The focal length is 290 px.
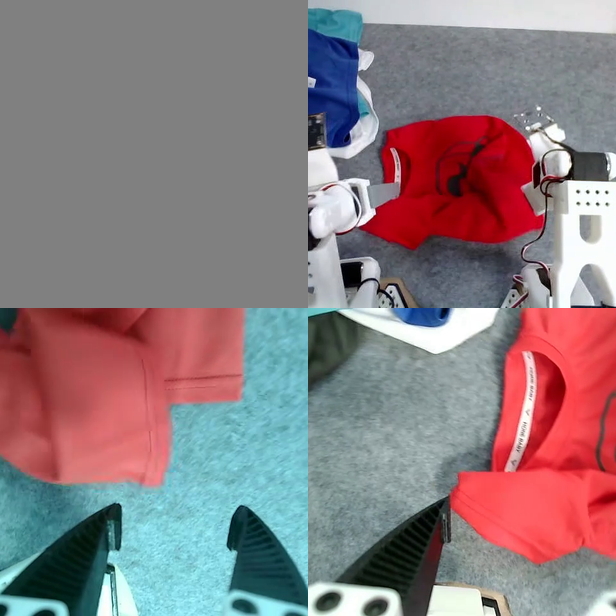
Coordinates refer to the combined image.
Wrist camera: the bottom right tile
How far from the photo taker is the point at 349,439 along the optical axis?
242 mm

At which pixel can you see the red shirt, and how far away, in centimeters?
[567, 436], 24.3 centimeters

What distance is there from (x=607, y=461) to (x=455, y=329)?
16.3cm

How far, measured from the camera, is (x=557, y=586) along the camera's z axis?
0.254m

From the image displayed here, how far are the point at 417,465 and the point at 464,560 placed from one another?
9.0cm

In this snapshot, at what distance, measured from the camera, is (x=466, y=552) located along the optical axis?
0.816 ft

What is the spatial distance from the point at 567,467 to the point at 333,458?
0.193 metres

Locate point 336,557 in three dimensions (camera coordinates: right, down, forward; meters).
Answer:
(-0.105, 0.080, 0.243)

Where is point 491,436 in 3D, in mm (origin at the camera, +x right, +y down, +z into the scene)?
(25, -22, 249)

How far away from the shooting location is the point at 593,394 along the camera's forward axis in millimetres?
249

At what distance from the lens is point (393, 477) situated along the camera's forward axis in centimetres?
24.4

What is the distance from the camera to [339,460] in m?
0.241

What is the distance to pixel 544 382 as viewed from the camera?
246 millimetres

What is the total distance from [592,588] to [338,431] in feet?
0.838

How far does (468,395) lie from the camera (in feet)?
0.809
